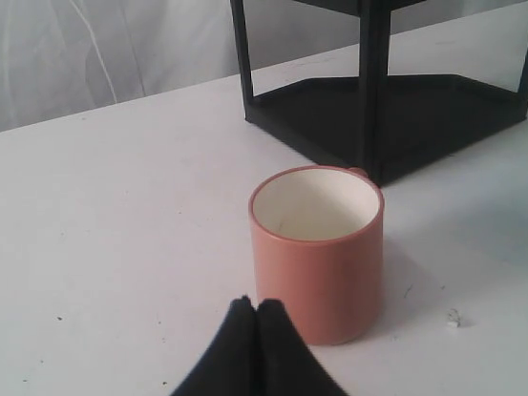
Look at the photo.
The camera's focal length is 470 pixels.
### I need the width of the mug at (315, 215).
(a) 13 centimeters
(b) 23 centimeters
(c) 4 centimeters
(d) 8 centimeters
(d) 8 centimeters

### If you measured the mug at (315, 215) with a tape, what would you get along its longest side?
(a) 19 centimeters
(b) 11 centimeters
(b) 11 centimeters

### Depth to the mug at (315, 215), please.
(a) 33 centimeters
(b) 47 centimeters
(a) 33 centimeters

